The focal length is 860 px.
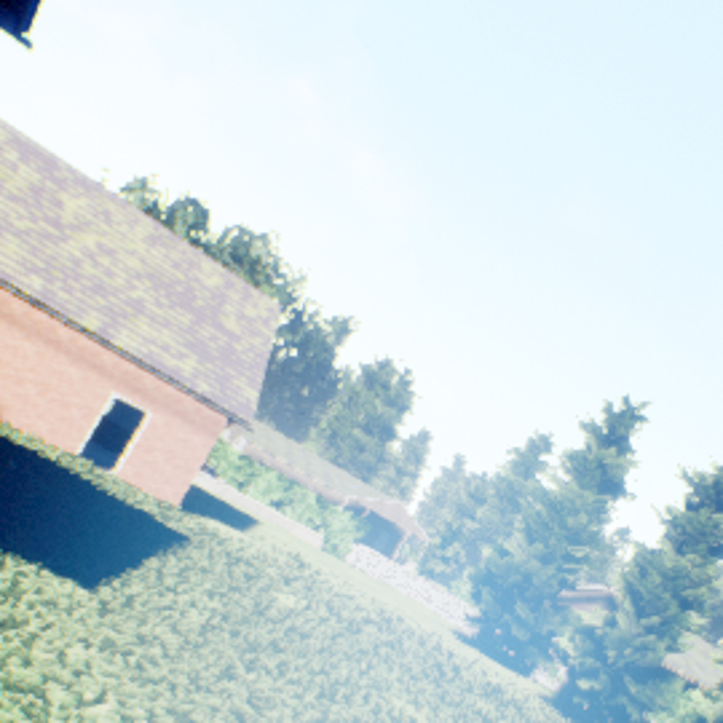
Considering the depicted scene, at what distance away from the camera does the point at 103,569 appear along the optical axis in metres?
13.6

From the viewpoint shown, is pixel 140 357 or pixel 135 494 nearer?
pixel 135 494

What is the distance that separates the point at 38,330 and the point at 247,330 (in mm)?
7028

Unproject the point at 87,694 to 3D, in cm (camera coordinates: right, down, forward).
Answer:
(-257, 317, 809)

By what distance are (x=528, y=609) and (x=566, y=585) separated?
2.04m

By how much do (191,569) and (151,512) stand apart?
504 centimetres

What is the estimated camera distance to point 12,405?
25934 millimetres

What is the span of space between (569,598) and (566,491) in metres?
15.1

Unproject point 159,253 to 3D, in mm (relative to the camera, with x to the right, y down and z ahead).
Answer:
(-6404, -3204, 30973)

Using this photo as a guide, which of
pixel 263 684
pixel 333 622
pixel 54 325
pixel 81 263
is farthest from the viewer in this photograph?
pixel 81 263

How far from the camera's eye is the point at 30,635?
29.3 feet

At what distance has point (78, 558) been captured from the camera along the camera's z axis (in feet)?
44.3

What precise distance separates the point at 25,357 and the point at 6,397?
1232mm

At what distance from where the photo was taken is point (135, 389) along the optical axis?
26.9m

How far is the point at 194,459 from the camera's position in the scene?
89.9ft

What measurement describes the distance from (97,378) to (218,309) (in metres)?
5.55

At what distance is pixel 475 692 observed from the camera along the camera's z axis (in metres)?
20.7

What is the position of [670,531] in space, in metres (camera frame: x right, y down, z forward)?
(10.46, 5.70, 27.34)

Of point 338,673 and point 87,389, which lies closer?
point 338,673

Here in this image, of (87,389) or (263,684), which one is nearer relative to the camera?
(263,684)

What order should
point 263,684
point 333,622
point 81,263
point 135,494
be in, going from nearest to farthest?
point 263,684 → point 333,622 → point 135,494 → point 81,263

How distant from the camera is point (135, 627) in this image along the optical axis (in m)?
10.8

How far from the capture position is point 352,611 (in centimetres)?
2413
